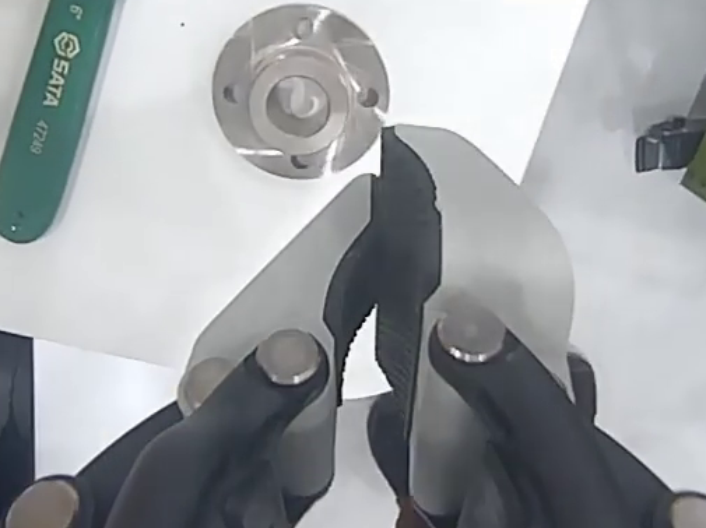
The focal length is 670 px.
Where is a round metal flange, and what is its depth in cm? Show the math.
Position in the image: (298, 90)
Edges: (213, 91), (387, 91)
Apparent span = 387 - 213 = 174 px
Actual span ≈ 5.6 cm
Depth = focal length * actual span / apparent span = 670 * 5.6 / 174 = 21.6 cm
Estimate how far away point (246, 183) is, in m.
0.227
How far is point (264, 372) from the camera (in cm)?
8.3
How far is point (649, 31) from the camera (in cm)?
85.6
